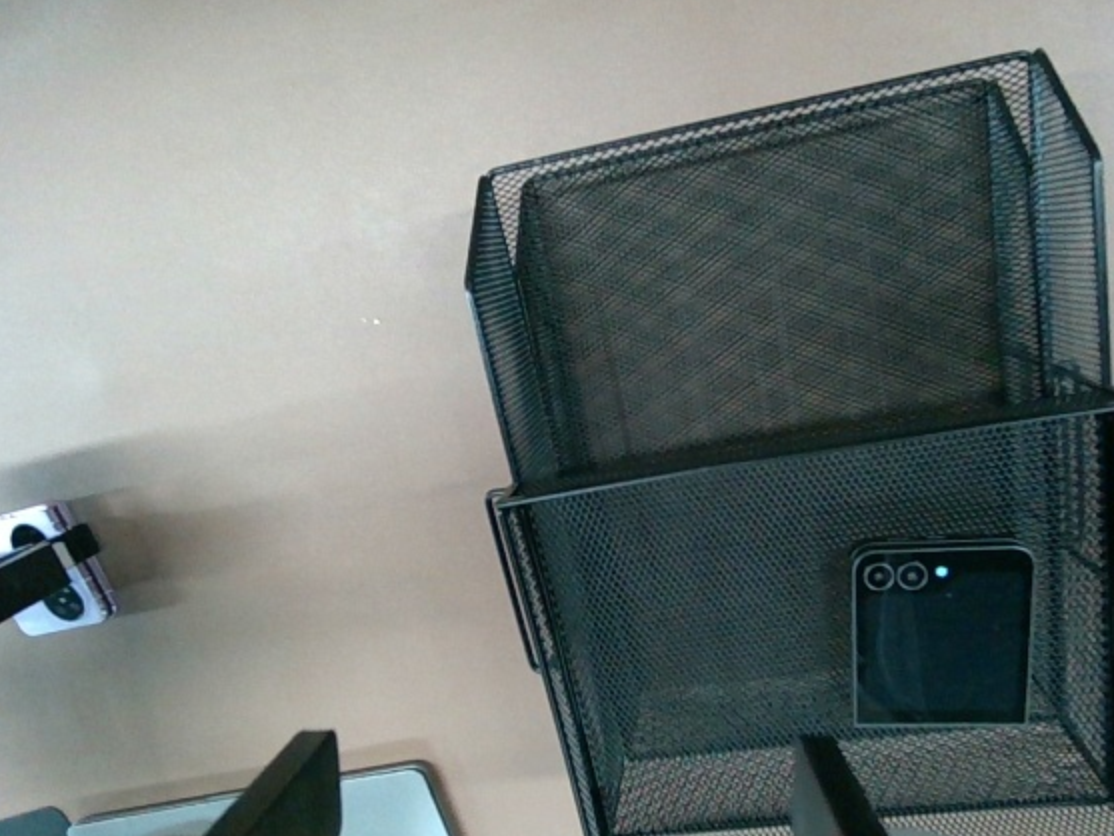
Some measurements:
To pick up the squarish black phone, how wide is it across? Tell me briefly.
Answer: About 7.1 centimeters, judging by the image.
